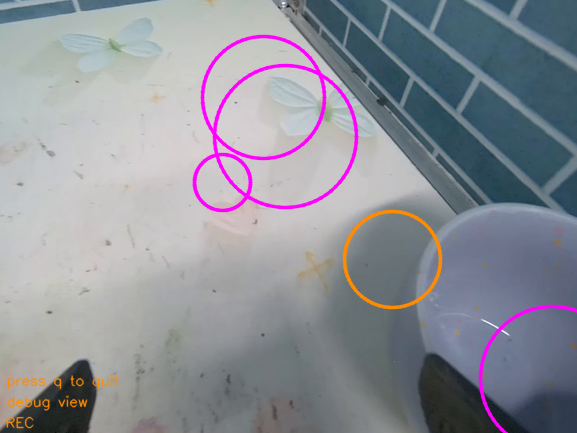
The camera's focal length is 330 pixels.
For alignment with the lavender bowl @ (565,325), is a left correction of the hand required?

no

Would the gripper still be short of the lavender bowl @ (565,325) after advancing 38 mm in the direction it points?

yes

